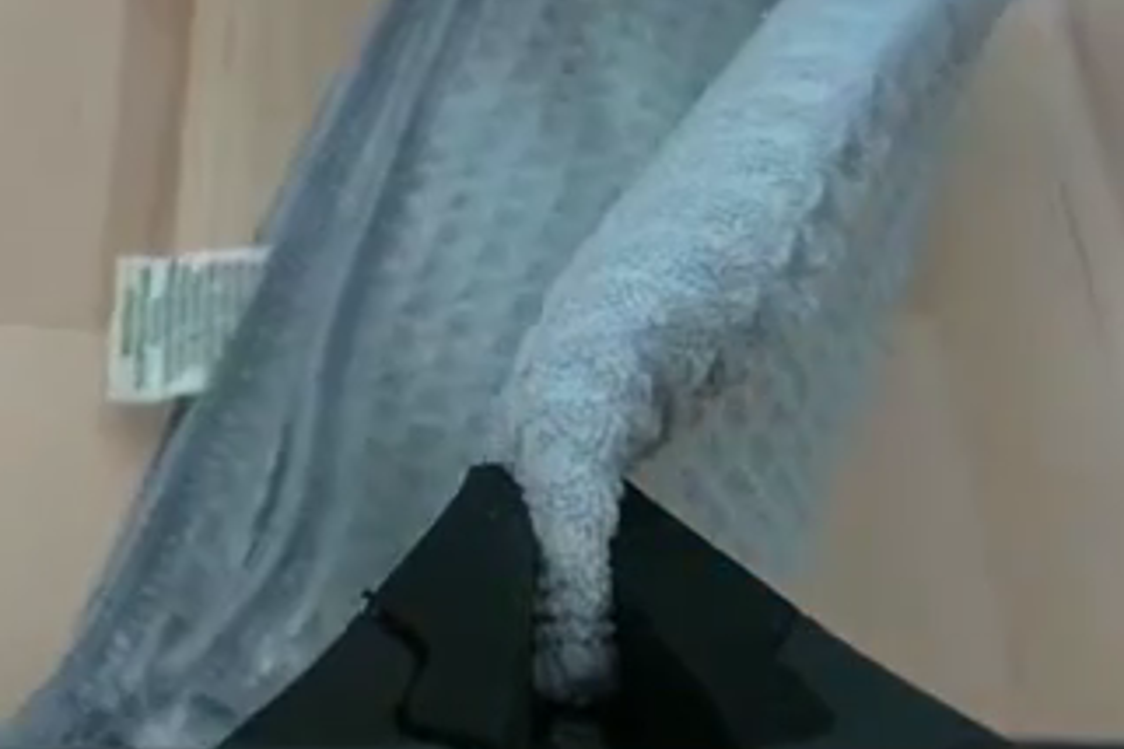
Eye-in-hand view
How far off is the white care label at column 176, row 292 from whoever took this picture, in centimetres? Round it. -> 17
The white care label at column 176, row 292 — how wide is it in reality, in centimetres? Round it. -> 2
